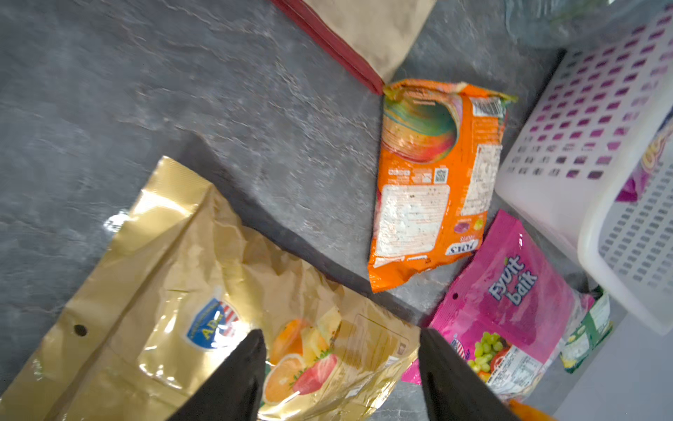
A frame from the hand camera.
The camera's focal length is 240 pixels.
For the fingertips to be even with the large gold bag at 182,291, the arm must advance 0.040 m.
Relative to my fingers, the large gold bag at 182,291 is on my left.
